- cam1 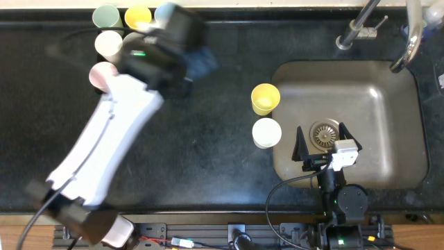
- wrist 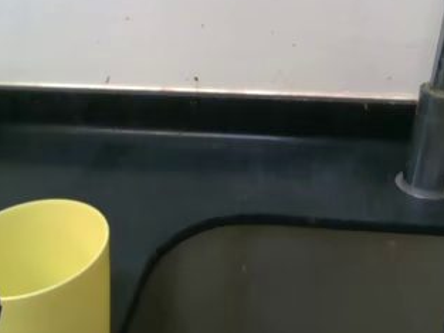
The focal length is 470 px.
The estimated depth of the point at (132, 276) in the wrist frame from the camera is 33.1 cm.
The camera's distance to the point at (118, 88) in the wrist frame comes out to 50.7 cm.
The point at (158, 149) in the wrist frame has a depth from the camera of 48.4 cm.
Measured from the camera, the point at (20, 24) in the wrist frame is 48.9 cm away.
